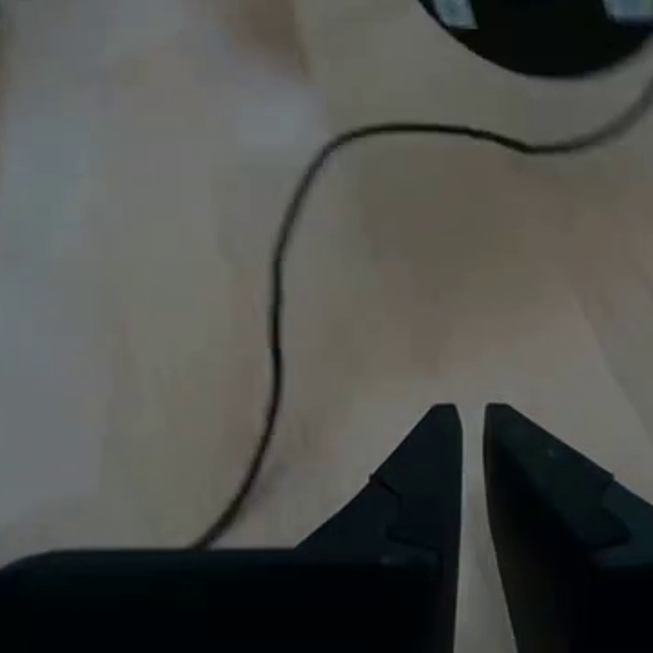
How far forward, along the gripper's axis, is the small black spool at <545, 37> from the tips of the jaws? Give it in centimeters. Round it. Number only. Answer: 11
